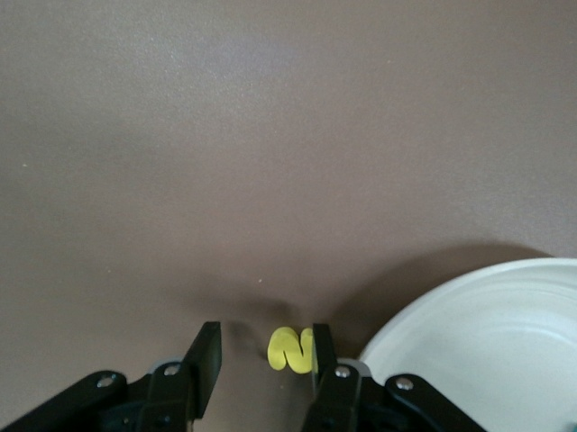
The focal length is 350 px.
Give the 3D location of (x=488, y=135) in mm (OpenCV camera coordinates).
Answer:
(95, -40, 167)

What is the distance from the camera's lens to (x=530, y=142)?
167mm

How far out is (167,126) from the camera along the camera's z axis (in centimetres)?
16.7

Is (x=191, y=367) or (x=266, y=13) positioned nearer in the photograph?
(x=191, y=367)

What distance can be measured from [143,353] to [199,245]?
63 millimetres

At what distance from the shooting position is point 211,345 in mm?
140

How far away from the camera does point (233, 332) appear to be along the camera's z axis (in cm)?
17.6

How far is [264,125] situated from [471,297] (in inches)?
5.00

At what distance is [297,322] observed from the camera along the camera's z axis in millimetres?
175

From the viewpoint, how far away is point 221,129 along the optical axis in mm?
167

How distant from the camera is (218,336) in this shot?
0.503 feet

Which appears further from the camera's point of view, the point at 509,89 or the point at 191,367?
the point at 509,89

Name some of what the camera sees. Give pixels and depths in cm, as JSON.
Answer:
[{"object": "beige plate", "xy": [505, 333], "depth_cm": 17.0}]

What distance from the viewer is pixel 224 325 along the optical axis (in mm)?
175

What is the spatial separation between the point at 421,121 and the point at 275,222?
85 mm

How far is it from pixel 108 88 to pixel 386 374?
0.192 metres

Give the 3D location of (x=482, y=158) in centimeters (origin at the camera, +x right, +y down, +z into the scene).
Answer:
(9.3, -2.8, 16.8)

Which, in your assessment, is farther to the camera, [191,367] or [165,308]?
[165,308]
